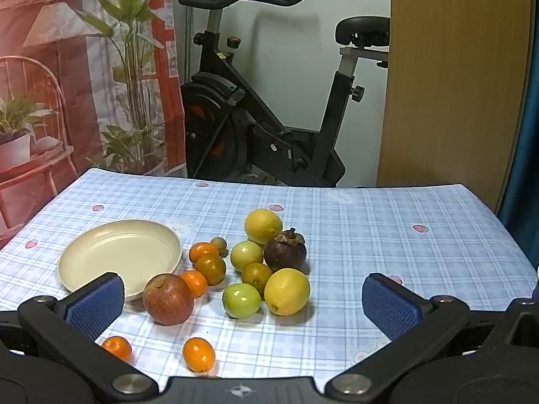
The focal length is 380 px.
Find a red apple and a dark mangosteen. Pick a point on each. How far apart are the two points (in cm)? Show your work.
Red apple: pixel (168, 298), depth ≈ 41.9 cm
Dark mangosteen: pixel (284, 250), depth ≈ 50.6 cm
Gap in the image plane ≈ 15.2 cm
Depth gap = 50.6 - 41.9 = 8.7 cm
Total distance = √(gap in the image plane² + depth gap²) = √(15.2² + 8.7²) = 17.5 cm
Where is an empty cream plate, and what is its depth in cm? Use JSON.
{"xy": [120, 256], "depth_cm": 56.9}
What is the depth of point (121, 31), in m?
1.149
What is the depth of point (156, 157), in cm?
143.0
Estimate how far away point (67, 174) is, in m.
1.147
